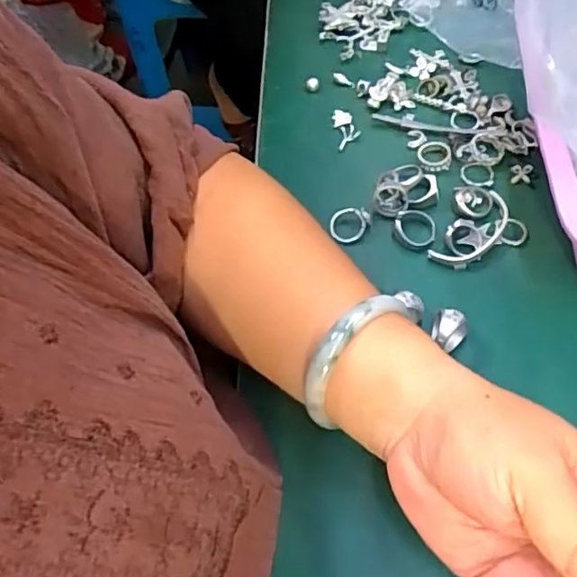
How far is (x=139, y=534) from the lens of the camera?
209mm

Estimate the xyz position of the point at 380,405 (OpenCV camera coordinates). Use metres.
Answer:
(0.039, 0.048, 0.241)

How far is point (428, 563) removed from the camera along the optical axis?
281mm

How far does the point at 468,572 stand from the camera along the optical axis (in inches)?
8.96

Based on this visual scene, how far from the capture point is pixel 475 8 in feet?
1.450

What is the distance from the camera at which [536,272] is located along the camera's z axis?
1.106 ft

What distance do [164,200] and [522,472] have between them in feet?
0.612

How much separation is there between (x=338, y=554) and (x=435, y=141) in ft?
0.850

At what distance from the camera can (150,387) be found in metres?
0.230

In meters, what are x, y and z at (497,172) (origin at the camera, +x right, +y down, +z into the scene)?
(0.141, -0.078, 0.369)

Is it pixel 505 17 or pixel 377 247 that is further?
pixel 505 17

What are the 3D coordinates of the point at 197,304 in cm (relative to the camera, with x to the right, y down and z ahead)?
(-4.5, 0.7, 30.4)

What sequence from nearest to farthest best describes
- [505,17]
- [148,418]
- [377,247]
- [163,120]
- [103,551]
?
[103,551] → [148,418] → [163,120] → [377,247] → [505,17]

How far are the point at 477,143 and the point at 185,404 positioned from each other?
26.3 cm

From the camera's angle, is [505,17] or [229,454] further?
[505,17]

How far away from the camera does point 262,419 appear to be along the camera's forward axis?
1.049 feet

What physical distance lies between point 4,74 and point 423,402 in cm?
19.0

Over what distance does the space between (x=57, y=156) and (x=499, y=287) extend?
0.812 ft

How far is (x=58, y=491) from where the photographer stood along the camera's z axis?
0.193 m

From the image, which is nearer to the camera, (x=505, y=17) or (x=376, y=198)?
(x=376, y=198)

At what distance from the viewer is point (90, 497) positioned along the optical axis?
0.653ft

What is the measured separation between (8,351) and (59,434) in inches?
1.19

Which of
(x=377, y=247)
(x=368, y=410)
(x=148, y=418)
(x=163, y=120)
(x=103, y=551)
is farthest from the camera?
(x=377, y=247)
